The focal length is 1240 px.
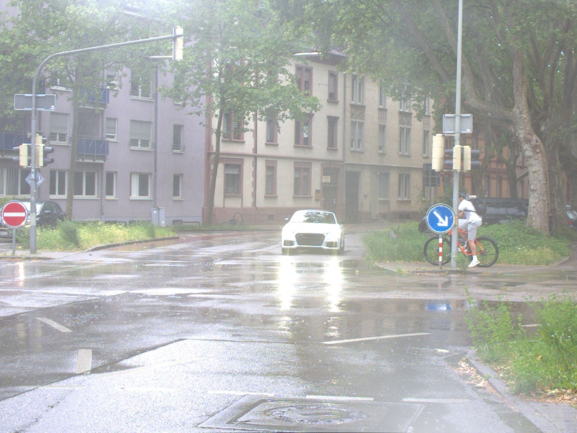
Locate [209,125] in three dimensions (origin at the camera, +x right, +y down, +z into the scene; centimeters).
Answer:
(-463, -531, 7227)

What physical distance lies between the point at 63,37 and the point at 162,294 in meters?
46.1

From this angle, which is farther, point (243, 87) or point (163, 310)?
point (243, 87)

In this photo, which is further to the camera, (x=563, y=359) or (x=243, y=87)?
(x=243, y=87)

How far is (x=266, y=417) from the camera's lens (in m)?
8.34

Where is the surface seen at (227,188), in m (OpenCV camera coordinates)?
(-3.62, -1.66, 73.80)

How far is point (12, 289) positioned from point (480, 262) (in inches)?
466

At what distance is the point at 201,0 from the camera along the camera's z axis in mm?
65823

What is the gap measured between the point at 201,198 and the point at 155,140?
17.0 feet

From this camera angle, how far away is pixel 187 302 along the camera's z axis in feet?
54.2

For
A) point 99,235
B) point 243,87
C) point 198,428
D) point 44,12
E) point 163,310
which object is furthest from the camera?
point 243,87

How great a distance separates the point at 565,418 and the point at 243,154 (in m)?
66.9

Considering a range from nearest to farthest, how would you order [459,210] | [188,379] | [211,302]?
1. [188,379]
2. [211,302]
3. [459,210]

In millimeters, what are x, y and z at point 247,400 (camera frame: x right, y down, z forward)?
(-301, 1360, 9200)

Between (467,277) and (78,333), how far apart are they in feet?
31.3

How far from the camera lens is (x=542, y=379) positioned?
938cm

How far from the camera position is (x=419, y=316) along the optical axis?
27592 mm

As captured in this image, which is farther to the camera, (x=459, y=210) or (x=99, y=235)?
(x=99, y=235)

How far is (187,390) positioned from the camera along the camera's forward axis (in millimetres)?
9376

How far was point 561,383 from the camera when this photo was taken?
31.2ft

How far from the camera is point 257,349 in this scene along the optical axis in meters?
12.1

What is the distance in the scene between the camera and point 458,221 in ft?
90.4

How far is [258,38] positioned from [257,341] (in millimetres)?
52331
